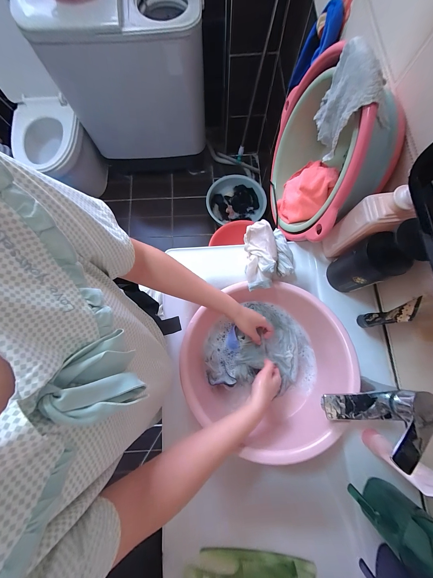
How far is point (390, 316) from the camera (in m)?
0.399
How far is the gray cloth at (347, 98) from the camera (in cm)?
38.1
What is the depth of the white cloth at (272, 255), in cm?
50.3
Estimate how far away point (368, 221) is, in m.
0.389
